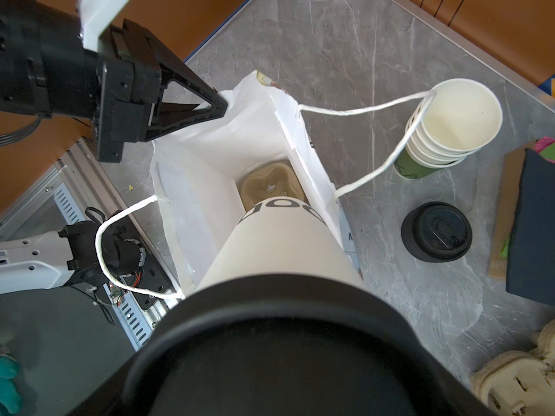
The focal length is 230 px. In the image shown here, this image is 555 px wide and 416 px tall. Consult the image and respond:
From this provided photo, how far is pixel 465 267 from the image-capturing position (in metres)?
0.385

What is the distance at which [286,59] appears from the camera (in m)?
0.505

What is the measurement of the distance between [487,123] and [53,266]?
0.571m

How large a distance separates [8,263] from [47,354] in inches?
12.80

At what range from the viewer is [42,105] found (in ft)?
0.424

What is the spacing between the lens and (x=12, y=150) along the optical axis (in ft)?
1.625

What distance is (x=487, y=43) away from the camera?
0.445 meters

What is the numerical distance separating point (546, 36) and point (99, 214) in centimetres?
89.0

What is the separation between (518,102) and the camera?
41.0 cm

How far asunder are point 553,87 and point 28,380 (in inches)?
44.80

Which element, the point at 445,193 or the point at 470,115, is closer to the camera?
the point at 470,115

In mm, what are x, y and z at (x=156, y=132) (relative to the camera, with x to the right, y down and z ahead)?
(-97, -57, 188)

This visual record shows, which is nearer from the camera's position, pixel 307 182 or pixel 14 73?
pixel 14 73

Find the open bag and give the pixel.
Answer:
[190,202]

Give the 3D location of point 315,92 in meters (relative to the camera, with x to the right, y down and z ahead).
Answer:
(0.079, -0.227, 0.481)

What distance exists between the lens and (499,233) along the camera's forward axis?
1.202 ft

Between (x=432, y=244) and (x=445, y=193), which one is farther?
(x=445, y=193)

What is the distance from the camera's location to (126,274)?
46.6 centimetres
